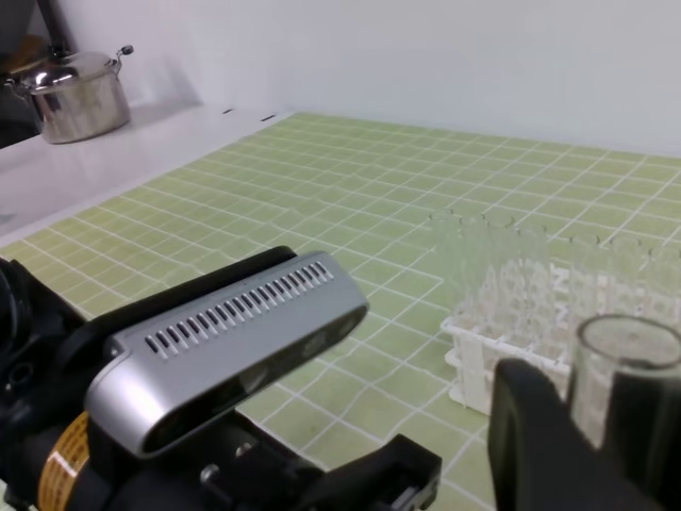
camera depth of point (478,300) - 16.6 inches.
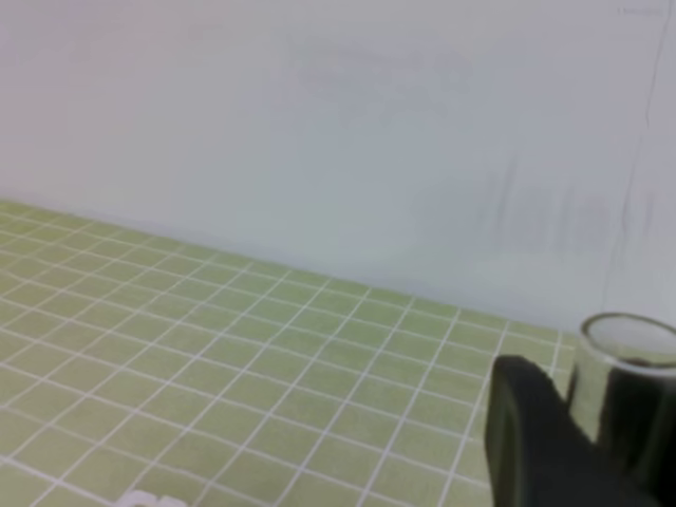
camera depth of point (201,128) - 27.2 inches.
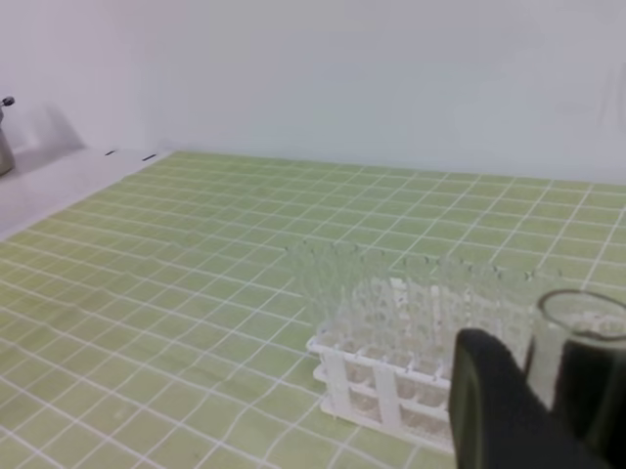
camera depth of point (343,448) - 17.1 inches.
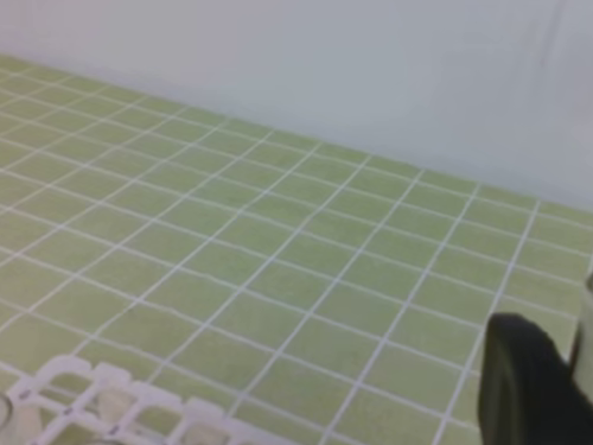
camera depth of point (63,323) - 15.9 inches.
